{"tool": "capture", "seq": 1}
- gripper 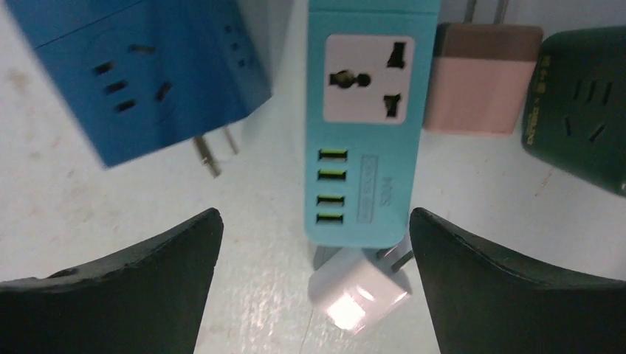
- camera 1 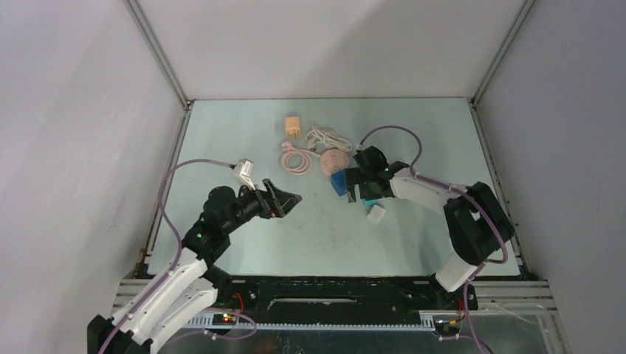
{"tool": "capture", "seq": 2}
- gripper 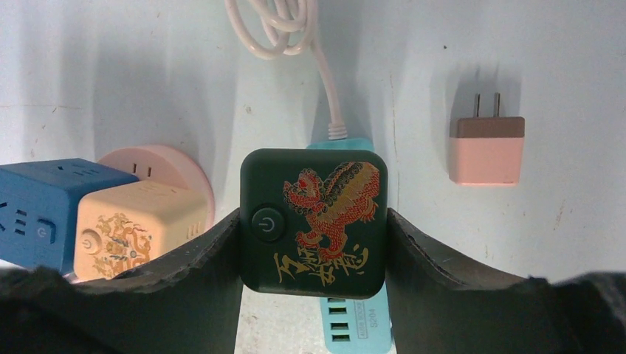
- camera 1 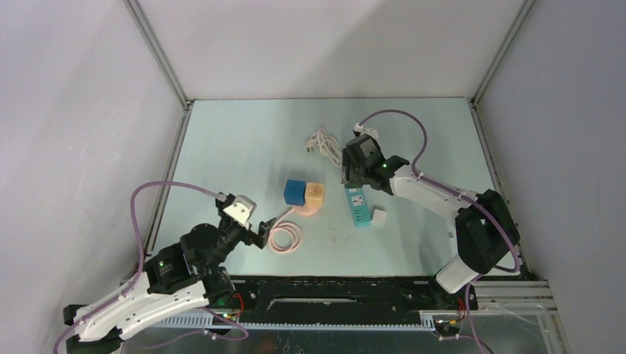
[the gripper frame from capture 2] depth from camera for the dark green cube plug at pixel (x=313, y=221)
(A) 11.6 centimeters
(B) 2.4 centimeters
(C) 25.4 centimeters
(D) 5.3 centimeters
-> A
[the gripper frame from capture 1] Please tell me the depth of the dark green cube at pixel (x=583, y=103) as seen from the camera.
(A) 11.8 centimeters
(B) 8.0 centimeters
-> A
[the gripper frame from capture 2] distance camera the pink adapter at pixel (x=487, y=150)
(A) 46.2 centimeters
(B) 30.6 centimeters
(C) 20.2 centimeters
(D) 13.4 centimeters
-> C
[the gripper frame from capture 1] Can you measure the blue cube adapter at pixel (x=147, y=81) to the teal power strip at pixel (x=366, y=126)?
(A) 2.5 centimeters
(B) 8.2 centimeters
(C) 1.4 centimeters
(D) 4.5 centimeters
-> B
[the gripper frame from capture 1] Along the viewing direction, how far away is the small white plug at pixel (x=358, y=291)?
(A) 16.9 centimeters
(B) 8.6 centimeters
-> A
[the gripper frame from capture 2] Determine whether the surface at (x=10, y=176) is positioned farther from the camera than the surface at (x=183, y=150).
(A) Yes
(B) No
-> B
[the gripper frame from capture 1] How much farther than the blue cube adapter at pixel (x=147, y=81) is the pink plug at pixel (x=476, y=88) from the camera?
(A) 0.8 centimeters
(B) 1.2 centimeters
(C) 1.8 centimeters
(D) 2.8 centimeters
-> D
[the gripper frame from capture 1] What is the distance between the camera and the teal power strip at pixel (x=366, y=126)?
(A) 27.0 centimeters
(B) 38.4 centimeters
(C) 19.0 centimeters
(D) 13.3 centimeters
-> D
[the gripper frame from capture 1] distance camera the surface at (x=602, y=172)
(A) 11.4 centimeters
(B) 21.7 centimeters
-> A
